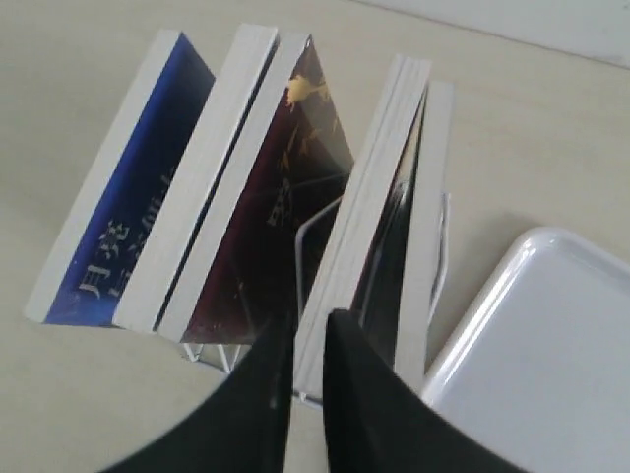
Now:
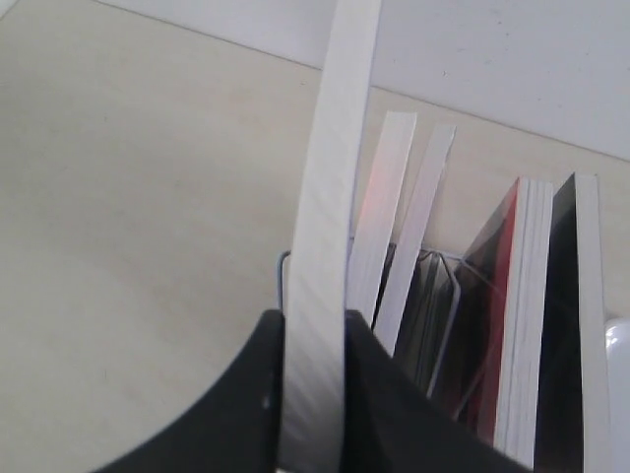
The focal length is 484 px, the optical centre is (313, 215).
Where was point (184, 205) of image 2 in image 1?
[90, 132]
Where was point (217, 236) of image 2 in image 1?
hidden
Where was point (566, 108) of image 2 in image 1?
out of view
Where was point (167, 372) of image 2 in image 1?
hidden
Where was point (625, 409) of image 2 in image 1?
[543, 321]
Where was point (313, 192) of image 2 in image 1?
moved
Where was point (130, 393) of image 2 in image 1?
[47, 331]
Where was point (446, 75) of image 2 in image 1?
out of view
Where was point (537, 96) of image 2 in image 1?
out of view
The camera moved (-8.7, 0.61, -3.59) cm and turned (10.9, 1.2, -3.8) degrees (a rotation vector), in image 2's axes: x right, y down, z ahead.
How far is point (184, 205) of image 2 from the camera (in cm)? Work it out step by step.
Match in image 1: (90, 132)
Lens distortion: small
Without the rotation = (90, 132) rotated by (-10.9, -1.2, 3.8) degrees = (84, 210)
Parallax in x = 84 - 184 = -100 px
Pixels from centre = 84 - 313 = -229 px
Depth = (focal length × move right - pixels from centre × move ahead) / parallax = (484 × (-8.7) - (-229) × (-3.59)) / (-100) = (-4210.8 - 822.11) / (-100) = -5032.91 / (-100) = 50.3 cm
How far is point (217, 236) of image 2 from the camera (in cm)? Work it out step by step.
Match in image 1: hidden, so can't triangulate
Depth ≈ 48.9 cm
